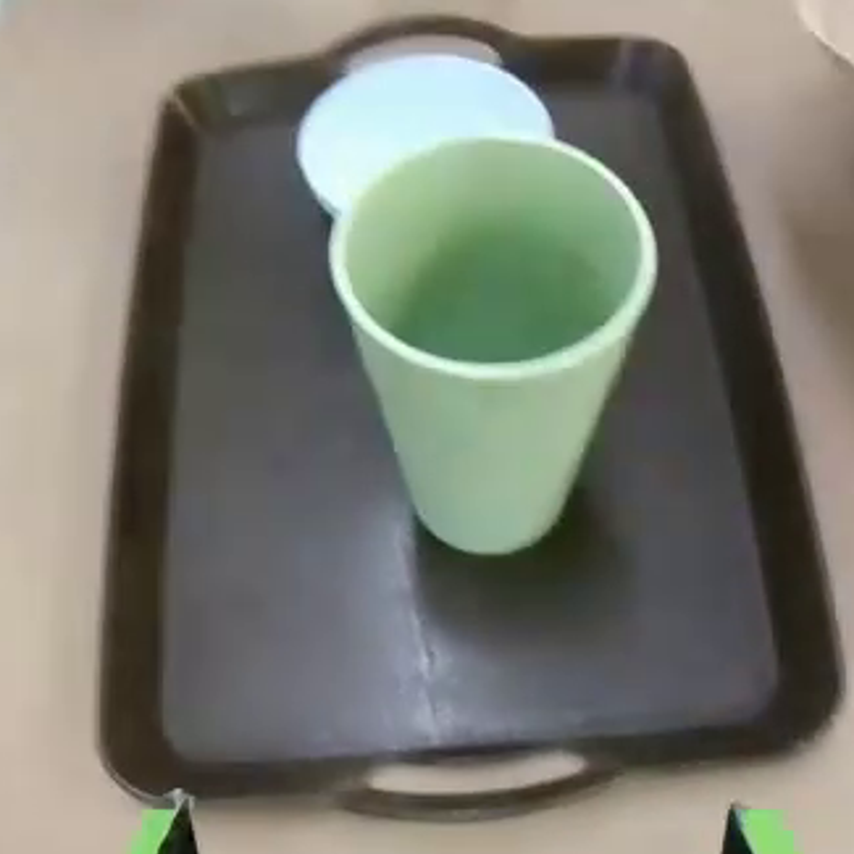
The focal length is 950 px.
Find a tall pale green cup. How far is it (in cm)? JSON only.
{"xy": [497, 258], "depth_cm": 30.5}
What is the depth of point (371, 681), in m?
0.370
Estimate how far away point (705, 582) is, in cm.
37.9
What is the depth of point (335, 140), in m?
0.404
